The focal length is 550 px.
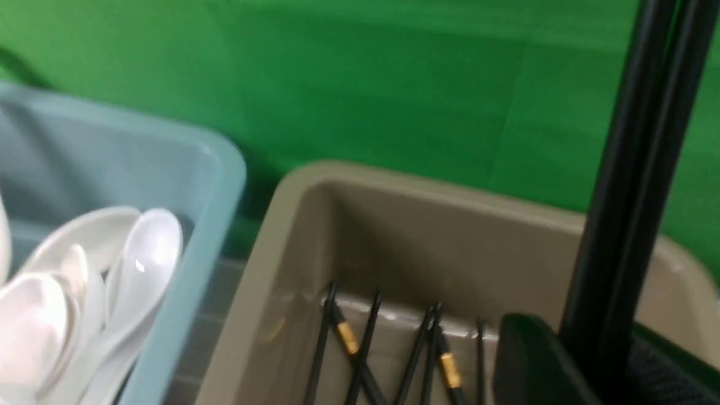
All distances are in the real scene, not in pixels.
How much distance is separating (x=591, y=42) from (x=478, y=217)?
95 millimetres

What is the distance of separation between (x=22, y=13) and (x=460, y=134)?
0.700 ft

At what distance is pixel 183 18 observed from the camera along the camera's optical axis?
0.247 metres

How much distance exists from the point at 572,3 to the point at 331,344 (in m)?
0.210

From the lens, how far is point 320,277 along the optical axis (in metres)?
0.315

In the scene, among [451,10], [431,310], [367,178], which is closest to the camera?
[451,10]

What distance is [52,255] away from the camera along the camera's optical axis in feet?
0.928

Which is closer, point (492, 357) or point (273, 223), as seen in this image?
point (273, 223)

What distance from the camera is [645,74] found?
81 millimetres

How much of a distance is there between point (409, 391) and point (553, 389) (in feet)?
0.761

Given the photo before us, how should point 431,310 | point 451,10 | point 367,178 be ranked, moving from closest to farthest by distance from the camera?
point 451,10, point 367,178, point 431,310

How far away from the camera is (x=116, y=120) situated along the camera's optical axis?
28.1 cm

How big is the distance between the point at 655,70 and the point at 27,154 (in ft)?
1.044

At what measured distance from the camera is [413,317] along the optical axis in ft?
1.082

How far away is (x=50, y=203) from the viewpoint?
0.329 meters

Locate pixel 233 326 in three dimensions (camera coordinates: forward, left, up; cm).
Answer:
(22.5, 5.1, -5.1)

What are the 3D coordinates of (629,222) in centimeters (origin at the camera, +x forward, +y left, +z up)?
(8.8, -4.2, -0.3)

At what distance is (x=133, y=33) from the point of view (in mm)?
258

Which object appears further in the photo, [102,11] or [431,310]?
[431,310]

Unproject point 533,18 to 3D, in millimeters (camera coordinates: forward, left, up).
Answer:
(221, -68, 72)

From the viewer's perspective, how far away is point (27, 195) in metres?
0.327

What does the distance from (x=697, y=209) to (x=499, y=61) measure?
0.135 metres
